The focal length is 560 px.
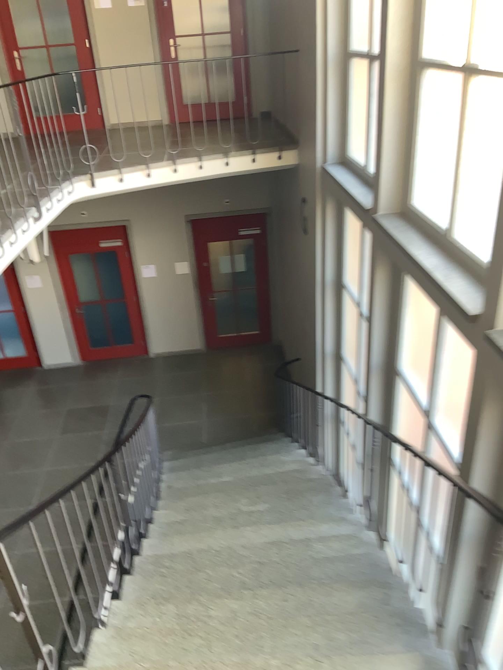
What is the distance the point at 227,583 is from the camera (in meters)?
3.24

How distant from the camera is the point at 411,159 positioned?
11.7 feet

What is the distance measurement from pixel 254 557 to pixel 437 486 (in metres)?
1.50

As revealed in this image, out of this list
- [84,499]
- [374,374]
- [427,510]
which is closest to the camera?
[427,510]

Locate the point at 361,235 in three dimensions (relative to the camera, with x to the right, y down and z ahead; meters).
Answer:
(0.82, -0.73, 4.24)

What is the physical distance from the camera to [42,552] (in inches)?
86.7

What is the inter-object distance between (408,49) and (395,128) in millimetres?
430

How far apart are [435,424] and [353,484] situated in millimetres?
1305

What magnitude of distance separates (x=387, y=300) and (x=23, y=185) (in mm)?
2840

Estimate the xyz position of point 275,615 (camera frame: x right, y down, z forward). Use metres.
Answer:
(0.11, 1.43, 2.86)

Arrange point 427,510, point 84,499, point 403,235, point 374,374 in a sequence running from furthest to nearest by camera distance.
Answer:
point 374,374
point 403,235
point 84,499
point 427,510

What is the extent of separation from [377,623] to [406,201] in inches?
96.5

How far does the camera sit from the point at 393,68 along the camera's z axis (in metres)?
3.32

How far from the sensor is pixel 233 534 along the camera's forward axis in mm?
4027

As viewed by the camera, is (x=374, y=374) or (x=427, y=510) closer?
(x=427, y=510)

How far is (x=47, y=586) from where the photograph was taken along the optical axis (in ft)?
7.29

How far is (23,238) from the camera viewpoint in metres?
4.20

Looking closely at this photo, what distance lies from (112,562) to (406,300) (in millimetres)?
2438

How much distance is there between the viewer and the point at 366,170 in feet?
14.6

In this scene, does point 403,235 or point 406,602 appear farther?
point 403,235

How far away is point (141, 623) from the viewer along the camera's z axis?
9.32 ft

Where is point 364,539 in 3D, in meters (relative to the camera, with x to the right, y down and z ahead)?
(0.74, 1.36, 3.72)
